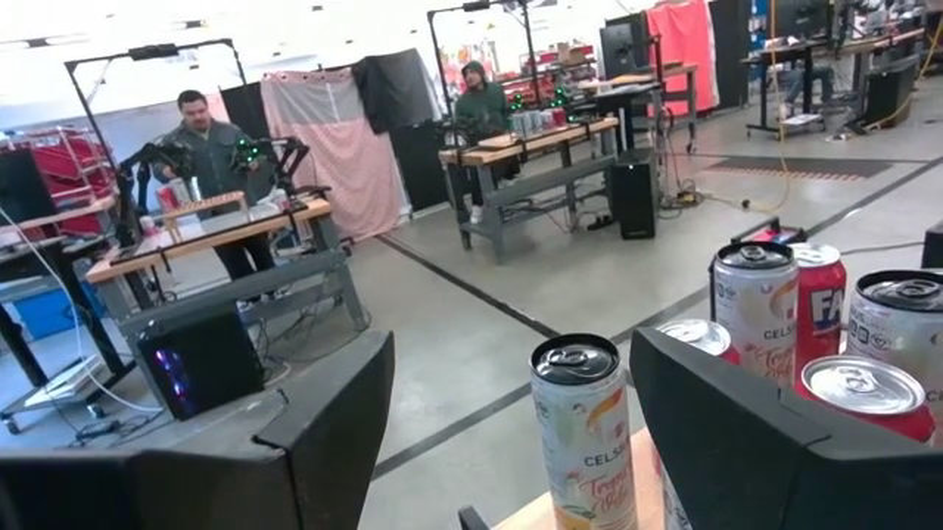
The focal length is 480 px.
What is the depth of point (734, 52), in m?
5.421
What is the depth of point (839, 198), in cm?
338.1
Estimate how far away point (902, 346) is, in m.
0.275
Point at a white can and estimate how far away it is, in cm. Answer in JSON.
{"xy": [585, 427], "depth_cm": 27.3}
